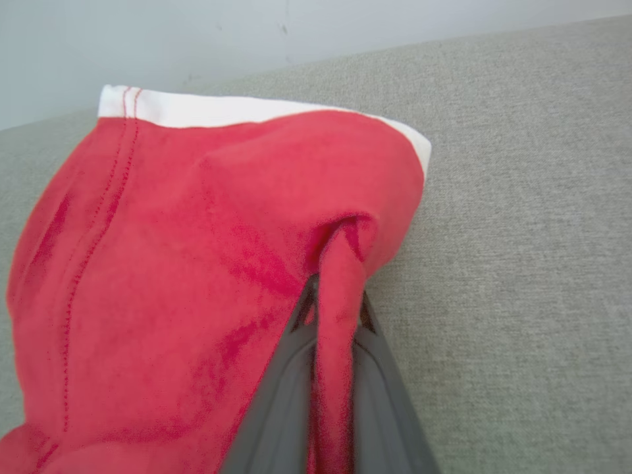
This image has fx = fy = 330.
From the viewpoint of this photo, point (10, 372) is 16.6 cm away.
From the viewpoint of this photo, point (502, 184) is 15.5 cm away.
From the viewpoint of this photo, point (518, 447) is 10.4 cm away.
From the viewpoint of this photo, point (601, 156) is 15.1 cm away.
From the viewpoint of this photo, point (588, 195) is 14.2 cm away.
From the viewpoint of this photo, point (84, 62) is 52.8 cm away.
